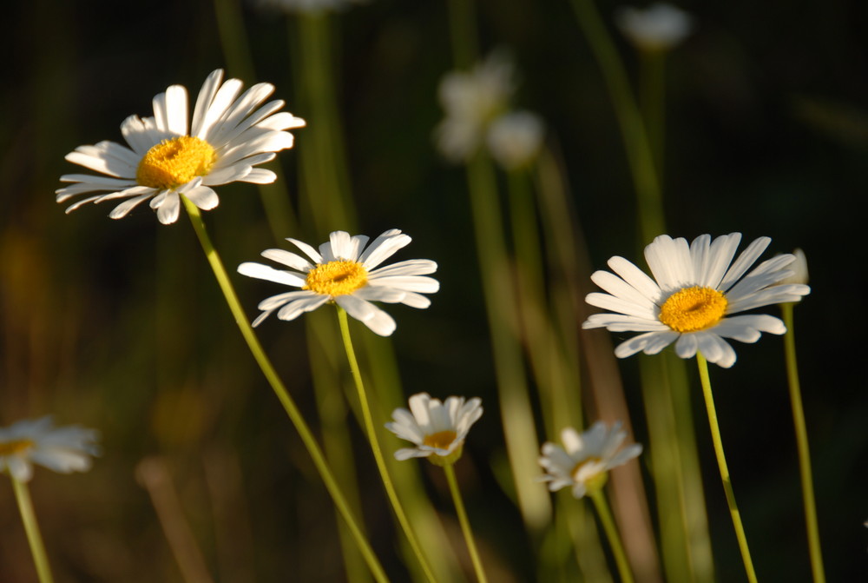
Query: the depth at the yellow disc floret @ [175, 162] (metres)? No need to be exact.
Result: The camera is 0.20 m from the yellow disc floret @ [175, 162].
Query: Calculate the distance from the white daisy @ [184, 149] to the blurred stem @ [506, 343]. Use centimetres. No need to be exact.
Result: They're about 14 cm apart.
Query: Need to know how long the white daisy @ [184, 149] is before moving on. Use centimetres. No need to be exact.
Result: 4 cm end to end.
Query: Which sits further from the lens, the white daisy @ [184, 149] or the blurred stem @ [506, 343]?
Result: The blurred stem, it's more distant.
